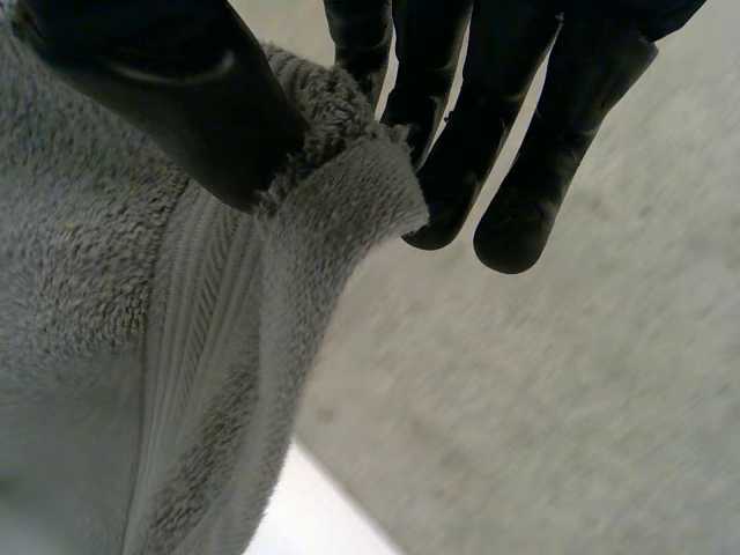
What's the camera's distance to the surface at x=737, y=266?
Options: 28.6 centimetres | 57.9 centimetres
57.9 centimetres
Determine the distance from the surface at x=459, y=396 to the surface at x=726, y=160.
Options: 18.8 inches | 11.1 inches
18.8 inches
